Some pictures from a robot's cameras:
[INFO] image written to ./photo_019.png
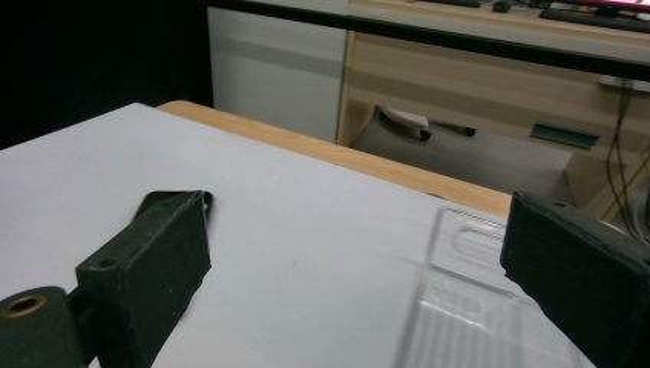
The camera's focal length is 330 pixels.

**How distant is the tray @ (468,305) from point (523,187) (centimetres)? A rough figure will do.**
161cm

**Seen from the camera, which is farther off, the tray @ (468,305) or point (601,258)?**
The tray @ (468,305)

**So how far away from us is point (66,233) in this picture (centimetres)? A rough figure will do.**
34cm

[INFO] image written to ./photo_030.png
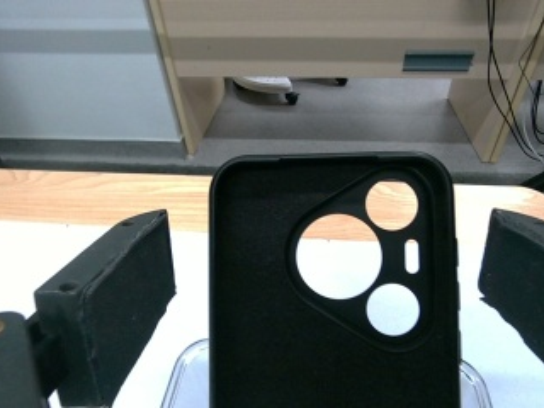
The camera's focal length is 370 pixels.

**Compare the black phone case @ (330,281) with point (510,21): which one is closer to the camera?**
The black phone case @ (330,281)

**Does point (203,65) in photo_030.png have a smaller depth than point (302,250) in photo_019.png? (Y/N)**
N

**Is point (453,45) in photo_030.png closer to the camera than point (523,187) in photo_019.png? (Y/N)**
Y

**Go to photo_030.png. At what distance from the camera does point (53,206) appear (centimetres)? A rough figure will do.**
34cm

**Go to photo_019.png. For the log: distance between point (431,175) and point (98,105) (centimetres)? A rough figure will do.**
139cm

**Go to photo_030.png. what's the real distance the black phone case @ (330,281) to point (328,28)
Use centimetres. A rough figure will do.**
109cm

